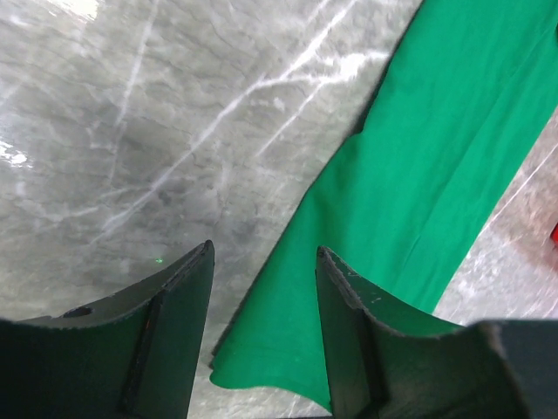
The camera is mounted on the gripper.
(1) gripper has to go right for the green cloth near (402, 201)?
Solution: Yes
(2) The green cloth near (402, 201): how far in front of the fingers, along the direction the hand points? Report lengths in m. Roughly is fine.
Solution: 0.10 metres
